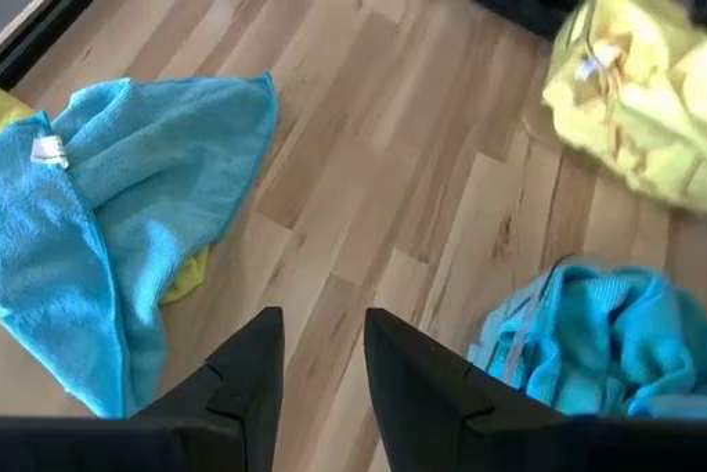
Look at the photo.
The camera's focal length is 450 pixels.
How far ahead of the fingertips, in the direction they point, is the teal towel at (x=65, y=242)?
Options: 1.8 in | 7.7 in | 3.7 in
7.7 in
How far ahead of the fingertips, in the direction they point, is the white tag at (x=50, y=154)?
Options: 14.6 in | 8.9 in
8.9 in
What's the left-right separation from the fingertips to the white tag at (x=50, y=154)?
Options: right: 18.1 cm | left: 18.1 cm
left: 18.1 cm
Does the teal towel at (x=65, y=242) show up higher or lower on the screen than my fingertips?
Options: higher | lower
higher
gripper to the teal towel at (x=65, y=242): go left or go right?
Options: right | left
left
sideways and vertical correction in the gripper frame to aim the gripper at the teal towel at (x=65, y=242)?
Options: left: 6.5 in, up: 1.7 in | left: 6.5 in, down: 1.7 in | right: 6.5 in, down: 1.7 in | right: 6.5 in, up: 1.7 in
left: 6.5 in, down: 1.7 in
